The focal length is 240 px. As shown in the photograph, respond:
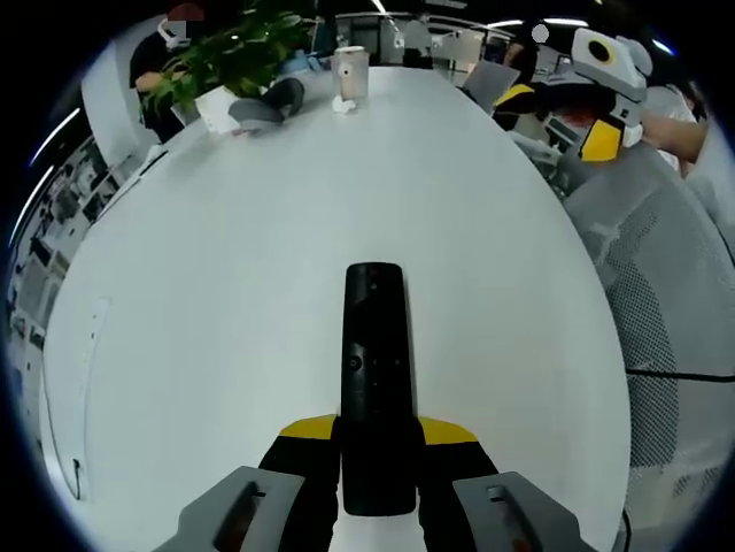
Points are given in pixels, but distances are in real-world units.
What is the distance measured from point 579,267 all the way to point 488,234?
4.07 inches

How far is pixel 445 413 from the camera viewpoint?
12.4 centimetres

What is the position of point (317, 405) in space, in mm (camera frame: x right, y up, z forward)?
(-37, -62, 127)

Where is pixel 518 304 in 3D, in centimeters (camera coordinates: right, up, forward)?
(10.1, -0.4, 15.8)

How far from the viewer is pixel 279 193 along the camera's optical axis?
0.23 m

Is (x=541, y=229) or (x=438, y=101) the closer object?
(x=541, y=229)

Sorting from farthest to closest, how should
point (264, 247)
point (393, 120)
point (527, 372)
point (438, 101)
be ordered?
point (438, 101)
point (393, 120)
point (264, 247)
point (527, 372)

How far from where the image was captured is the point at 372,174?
237 millimetres

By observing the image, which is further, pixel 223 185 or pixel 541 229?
pixel 223 185

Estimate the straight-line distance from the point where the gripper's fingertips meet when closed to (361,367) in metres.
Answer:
0.02

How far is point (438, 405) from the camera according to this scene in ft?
0.42

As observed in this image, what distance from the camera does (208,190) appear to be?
0.25 metres

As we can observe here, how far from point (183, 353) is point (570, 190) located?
4.606 ft

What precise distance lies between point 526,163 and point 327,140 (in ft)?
0.96

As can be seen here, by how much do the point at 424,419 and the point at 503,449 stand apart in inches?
2.47

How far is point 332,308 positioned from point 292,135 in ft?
1.10

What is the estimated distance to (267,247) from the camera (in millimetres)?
187

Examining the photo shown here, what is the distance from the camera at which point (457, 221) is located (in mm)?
199

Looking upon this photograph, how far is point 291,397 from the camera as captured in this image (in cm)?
12.9

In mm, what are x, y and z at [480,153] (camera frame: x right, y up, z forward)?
(138, 201, 275)

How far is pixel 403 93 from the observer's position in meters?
0.46

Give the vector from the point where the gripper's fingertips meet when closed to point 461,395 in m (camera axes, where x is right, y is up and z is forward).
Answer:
(0.049, -0.006, 0.005)

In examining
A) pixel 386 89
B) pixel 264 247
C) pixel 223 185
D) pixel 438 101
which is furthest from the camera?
pixel 386 89

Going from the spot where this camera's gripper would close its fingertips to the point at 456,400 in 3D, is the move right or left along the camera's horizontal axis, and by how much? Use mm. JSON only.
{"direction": "right", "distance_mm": 46}

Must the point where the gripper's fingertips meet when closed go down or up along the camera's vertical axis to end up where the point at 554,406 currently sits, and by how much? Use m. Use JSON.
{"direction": "down", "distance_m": 0.022}

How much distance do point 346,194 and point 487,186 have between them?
154 millimetres
